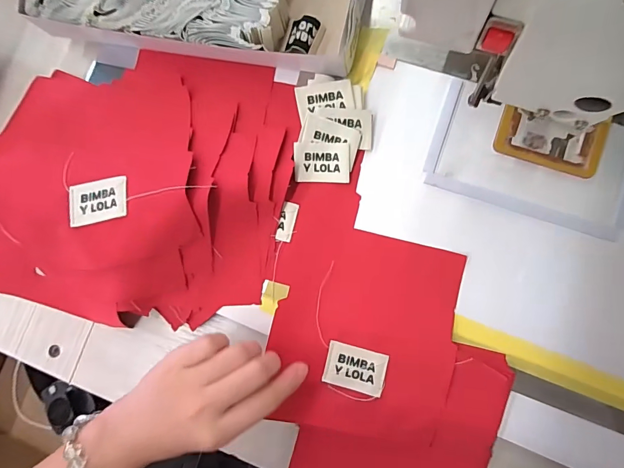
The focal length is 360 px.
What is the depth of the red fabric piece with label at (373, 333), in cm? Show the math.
Endpoints: (364, 231), (364, 436)
True size ≈ 17.3 cm
Size in the image = 436 - 231 = 205 px
Distance = focal length × true size / size in the image = 360 × 17.3 / 205 = 30.4 cm
